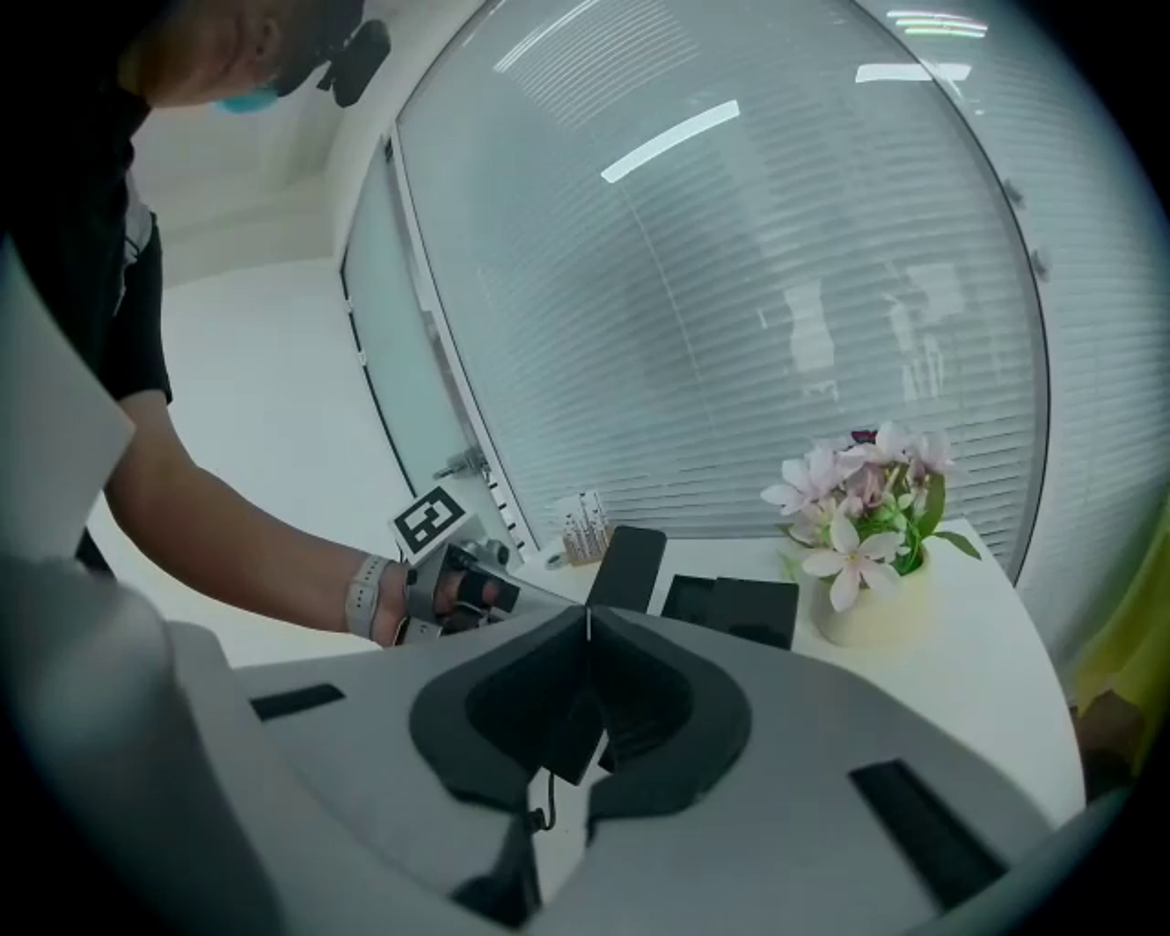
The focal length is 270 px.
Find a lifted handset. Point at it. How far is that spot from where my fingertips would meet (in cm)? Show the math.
Where the fingertips would meet: at (570, 597), depth: about 10.7 cm
Lifted handset: at (624, 571), depth: about 20.9 cm
Forward = object depth - fingertip depth = 20.9 - 10.7 = 10.2 cm
Right of the fingertips: about 3.6 cm
Down from the fingertips: about 2.8 cm
Straight-line distance = sqrt(forward^2 + right^2 + down^2) = sqrt(10.2^2 + 3.6^2 + 2.8^2) = 11.2 cm
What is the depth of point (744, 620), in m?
0.195
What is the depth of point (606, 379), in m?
0.492
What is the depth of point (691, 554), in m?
0.447
